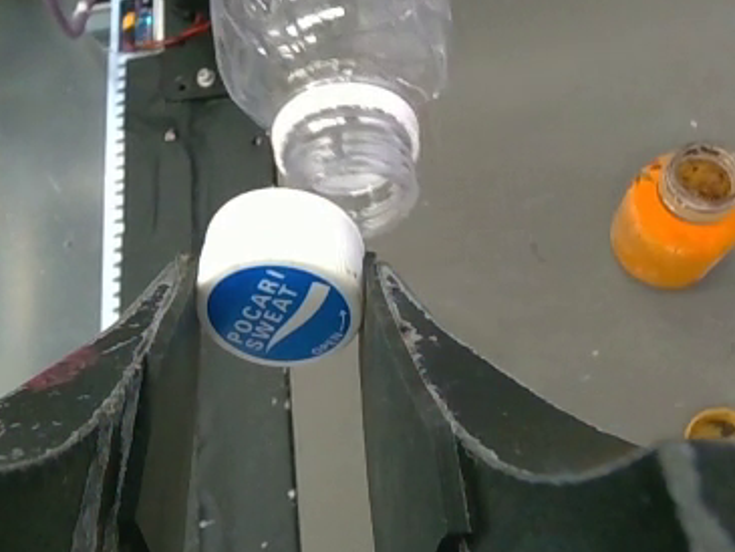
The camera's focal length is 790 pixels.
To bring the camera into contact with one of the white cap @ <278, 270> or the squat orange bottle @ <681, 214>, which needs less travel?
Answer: the white cap
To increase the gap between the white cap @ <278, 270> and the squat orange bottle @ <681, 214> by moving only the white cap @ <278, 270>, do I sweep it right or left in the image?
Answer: left
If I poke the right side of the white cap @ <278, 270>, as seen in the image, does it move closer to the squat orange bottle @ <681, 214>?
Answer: no
